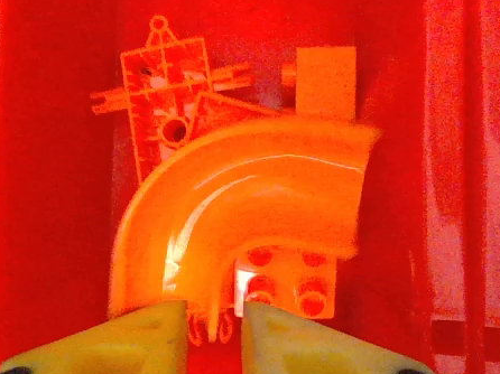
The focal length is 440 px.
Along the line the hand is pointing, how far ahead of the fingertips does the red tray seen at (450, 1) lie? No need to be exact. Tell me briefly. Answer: About 3 cm, forward only.
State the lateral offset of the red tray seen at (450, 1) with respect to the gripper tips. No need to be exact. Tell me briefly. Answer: 5 cm right to line up with the red tray seen at (450, 1).
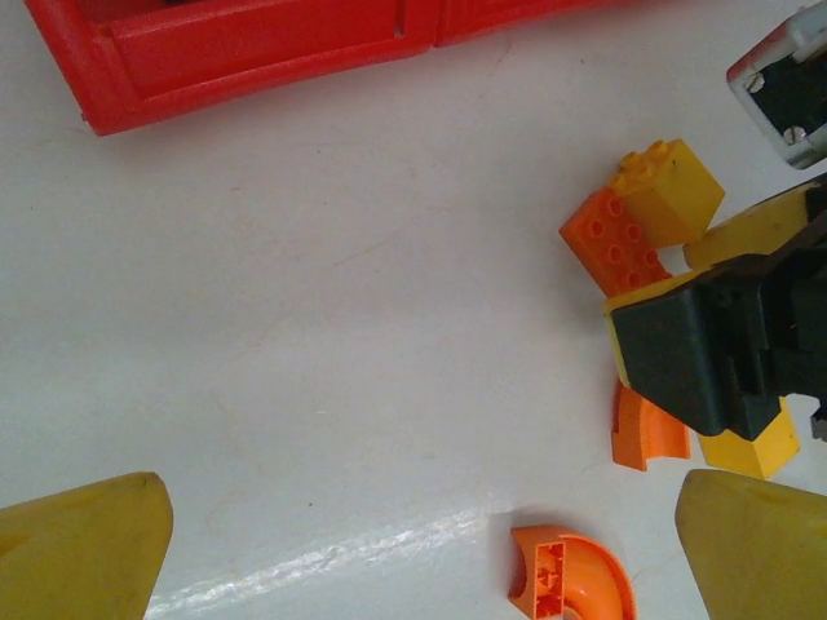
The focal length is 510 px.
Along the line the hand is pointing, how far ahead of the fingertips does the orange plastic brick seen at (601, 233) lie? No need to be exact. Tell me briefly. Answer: About 16 cm, forward only.
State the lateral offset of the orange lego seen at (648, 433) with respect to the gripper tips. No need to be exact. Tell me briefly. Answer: 11 cm right to line up with the orange lego seen at (648, 433).
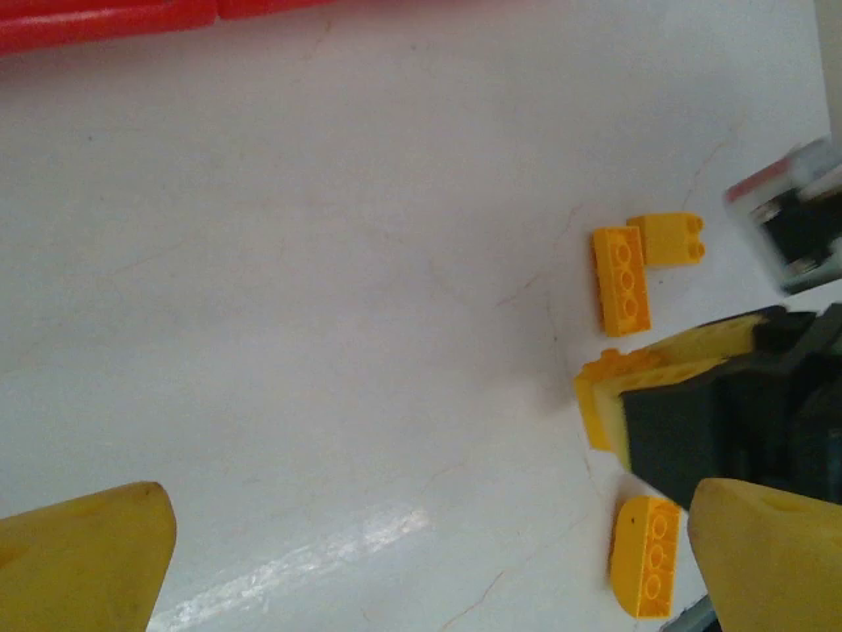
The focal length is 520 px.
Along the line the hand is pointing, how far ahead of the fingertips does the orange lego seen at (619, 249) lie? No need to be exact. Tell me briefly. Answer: About 23 cm, forward only.
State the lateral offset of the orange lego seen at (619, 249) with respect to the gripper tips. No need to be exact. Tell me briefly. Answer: 11 cm right to line up with the orange lego seen at (619, 249).
